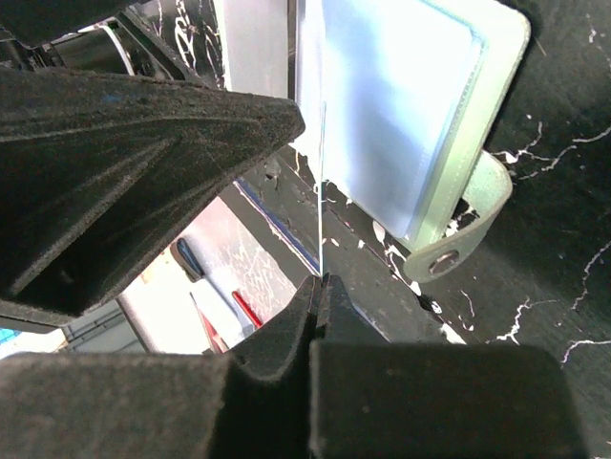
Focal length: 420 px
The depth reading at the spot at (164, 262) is 83.1 centimetres.
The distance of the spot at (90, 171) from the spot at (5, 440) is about 7.2 centimetres.
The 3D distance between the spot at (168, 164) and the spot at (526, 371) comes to 9.1 centimetres.
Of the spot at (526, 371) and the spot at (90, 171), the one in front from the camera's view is the spot at (526, 371).
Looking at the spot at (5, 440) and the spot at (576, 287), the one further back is the spot at (576, 287).
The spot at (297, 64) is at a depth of 17.5 centimetres.
